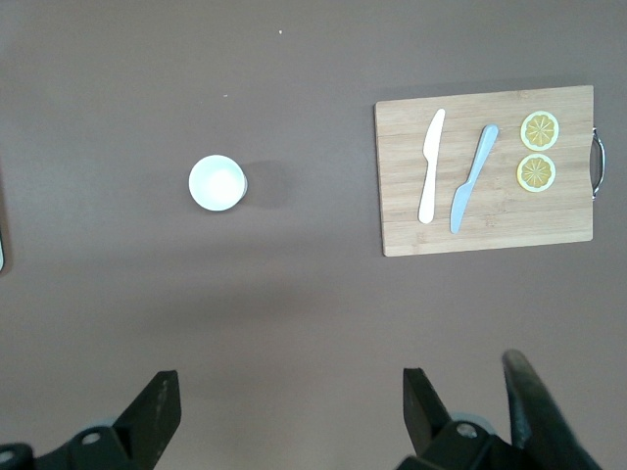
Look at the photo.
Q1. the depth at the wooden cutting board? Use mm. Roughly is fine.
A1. about 590 mm

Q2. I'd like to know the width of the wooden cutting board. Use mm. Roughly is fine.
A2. about 327 mm

